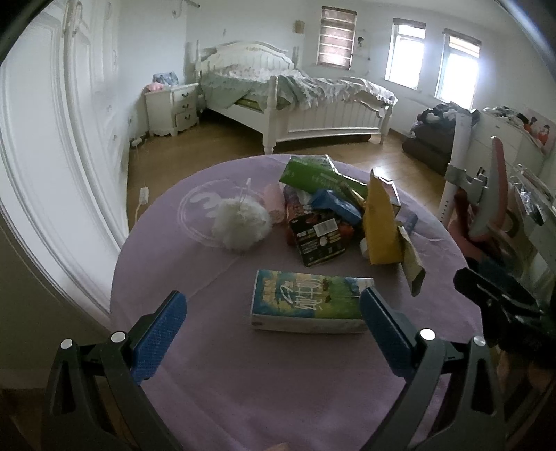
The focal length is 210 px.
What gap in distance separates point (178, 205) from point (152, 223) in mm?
53

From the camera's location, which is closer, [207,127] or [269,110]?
[269,110]

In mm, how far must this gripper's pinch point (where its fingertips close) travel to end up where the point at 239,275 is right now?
116

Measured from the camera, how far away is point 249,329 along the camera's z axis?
0.194 m

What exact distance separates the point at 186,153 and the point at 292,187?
1815 millimetres

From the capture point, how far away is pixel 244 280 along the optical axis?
0.771ft

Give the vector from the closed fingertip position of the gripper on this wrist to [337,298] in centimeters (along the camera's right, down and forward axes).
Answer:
(5.9, 2.6, 5.0)

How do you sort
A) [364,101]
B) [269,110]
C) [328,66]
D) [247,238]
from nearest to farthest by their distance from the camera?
[247,238] < [269,110] < [364,101] < [328,66]

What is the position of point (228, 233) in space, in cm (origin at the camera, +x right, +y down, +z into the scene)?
(-5.2, 0.2, 24.5)

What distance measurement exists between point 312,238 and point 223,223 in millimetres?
107

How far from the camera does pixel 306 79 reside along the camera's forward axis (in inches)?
57.74

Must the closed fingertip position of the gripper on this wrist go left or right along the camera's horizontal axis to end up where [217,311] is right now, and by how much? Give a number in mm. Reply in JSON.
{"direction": "left", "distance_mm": 57}

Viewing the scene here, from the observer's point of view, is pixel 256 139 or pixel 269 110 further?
pixel 256 139

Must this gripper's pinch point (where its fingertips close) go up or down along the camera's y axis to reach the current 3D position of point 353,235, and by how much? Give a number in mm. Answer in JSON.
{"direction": "up", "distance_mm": 30}

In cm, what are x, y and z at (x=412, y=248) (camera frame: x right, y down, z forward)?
(16.5, 2.0, 21.5)

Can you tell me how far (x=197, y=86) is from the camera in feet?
7.161

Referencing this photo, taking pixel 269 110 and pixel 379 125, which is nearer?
pixel 269 110

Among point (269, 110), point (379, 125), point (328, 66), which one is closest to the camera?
point (269, 110)

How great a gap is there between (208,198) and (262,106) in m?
1.519

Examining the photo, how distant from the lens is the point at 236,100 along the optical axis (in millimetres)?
1855

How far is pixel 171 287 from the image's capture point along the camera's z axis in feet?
0.707

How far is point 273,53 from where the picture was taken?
2762 millimetres

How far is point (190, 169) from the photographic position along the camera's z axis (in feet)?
5.220

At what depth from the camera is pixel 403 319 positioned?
7.4 centimetres

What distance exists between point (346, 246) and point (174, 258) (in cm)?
22.0

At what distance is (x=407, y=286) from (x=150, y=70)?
3.083 metres

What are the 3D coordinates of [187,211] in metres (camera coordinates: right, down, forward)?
(-0.133, -0.032, 0.312)
